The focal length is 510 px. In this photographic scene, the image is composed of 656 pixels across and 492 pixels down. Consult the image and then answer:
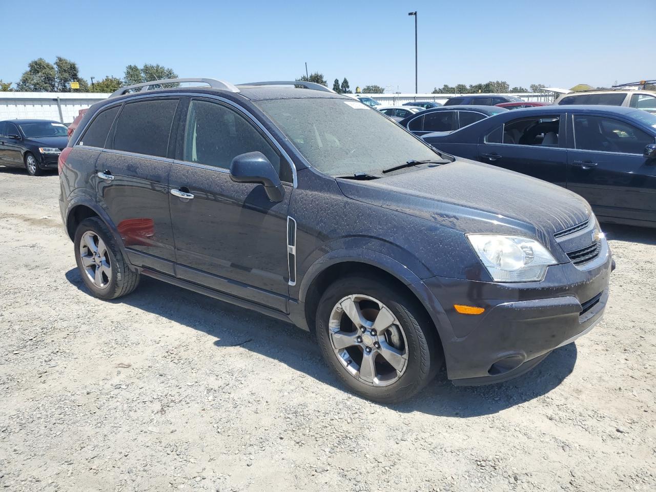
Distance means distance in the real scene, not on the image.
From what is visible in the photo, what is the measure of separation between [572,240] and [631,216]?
3852 mm

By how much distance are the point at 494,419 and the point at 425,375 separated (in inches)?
20.0

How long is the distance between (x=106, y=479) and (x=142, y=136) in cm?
272

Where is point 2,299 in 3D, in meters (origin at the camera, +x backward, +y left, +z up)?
(-4.91, 3.14, -0.52)

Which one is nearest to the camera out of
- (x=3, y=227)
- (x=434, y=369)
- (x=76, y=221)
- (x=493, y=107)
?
(x=434, y=369)

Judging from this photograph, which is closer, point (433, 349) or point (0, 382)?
point (433, 349)

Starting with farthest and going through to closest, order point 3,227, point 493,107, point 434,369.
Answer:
1. point 493,107
2. point 3,227
3. point 434,369

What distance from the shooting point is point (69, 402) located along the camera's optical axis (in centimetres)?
318

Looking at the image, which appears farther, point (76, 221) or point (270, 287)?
point (76, 221)

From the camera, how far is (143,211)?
4.11 meters

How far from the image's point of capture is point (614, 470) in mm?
2477

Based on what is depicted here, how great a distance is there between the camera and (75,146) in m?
4.85

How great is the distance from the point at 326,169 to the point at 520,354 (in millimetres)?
1580

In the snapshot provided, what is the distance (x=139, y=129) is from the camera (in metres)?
4.28

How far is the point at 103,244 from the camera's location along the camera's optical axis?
15.1 ft

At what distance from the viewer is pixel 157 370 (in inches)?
139

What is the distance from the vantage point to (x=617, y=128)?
246 inches

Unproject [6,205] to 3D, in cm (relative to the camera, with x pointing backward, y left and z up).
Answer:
(-976, 616, 77)

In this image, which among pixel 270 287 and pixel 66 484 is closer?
pixel 66 484

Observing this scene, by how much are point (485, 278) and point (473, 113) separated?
9.26 m

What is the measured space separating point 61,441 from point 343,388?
5.37ft

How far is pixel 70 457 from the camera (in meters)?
2.69

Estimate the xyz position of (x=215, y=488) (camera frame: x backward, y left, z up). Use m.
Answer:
(-2.45, 0.54, -1.16)
